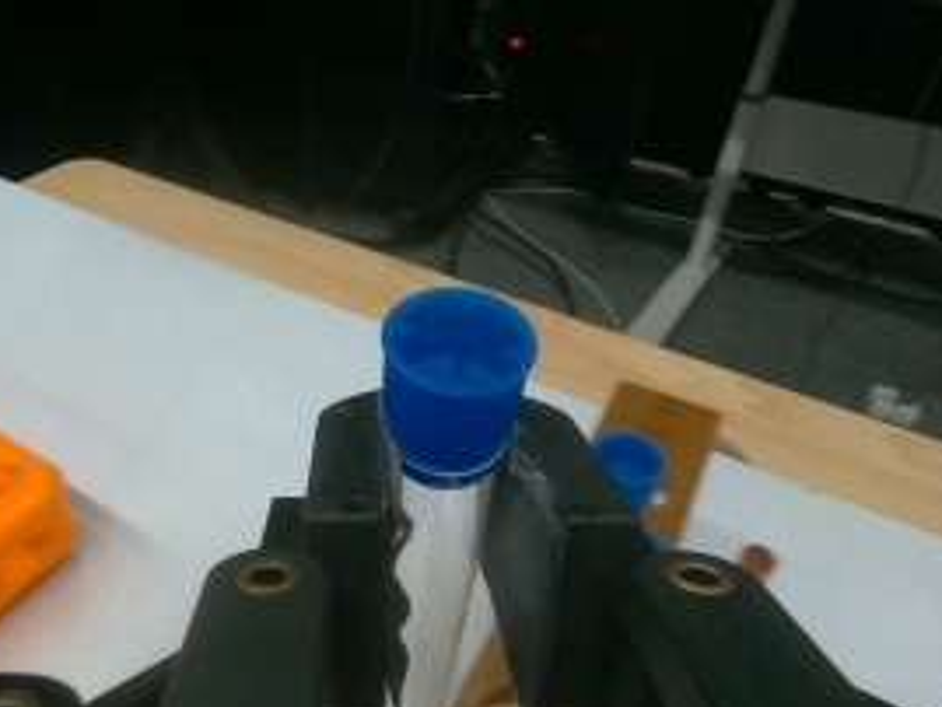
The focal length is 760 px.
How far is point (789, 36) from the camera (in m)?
1.499
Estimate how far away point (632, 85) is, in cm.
150.6
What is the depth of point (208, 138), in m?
1.585
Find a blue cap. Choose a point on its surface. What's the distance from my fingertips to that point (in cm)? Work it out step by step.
Where the fingertips would meet: at (422, 463), depth ≈ 11.2 cm
Blue cap: at (460, 341), depth ≈ 7.4 cm
Ahead = object depth - fingertip depth = 7.4 - 11.2 = -3.8 cm
Right of the fingertips ≈ 0.1 cm
Down from the fingertips ≈ -1.4 cm
Straight-line distance = sqrt(ahead^2 + right^2 + down^2) = sqrt((-3.8)^2 + 0.1^2 + (-1.4)^2) = 4.1 cm
